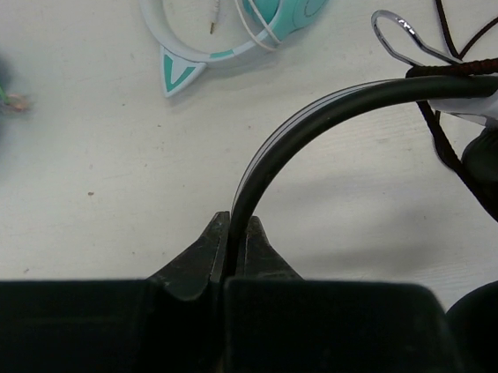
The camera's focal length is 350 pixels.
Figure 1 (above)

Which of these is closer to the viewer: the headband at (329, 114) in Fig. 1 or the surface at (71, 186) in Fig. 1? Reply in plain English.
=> Pretty sure it's the headband at (329, 114) in Fig. 1.
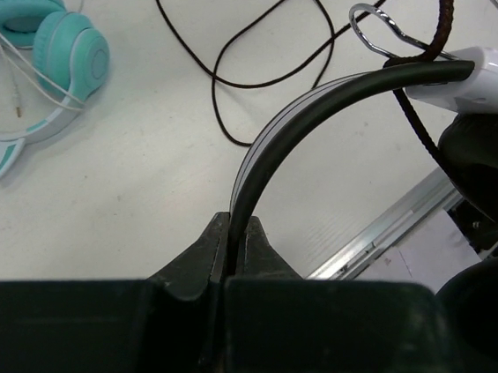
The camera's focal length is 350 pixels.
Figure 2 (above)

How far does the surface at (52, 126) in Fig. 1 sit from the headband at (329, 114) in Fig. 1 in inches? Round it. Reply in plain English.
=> It comes to 15in.
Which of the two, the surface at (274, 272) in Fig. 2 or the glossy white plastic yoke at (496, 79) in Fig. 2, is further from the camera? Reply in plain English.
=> The farther one is the glossy white plastic yoke at (496, 79) in Fig. 2.
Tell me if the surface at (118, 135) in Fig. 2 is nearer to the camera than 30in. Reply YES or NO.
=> YES.
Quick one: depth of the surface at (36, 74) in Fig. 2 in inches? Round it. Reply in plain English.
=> The camera is 14in from the surface at (36, 74) in Fig. 2.
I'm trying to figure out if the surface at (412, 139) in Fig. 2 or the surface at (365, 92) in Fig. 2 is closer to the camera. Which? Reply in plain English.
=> The surface at (365, 92) in Fig. 2 is closest.
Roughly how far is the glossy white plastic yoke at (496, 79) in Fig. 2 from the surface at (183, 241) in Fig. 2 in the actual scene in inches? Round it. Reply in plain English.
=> Straight line: 13in.
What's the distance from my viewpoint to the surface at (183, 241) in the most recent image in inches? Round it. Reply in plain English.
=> Around 16in.
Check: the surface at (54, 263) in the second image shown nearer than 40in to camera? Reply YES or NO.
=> YES.
